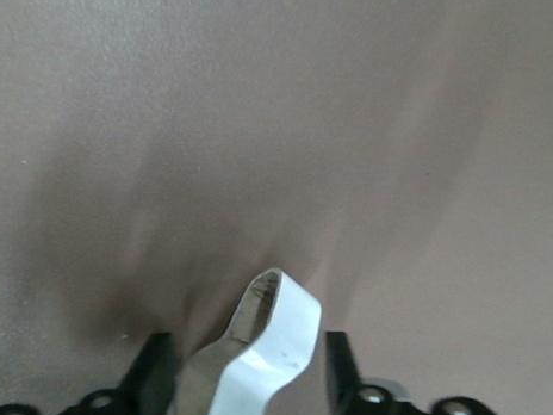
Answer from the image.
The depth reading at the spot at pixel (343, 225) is one hundred seventy-four millimetres.
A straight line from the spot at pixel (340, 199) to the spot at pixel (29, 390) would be one hundred twenty-three millimetres long.
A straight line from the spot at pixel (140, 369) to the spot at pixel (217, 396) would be twenty-five millimetres long.
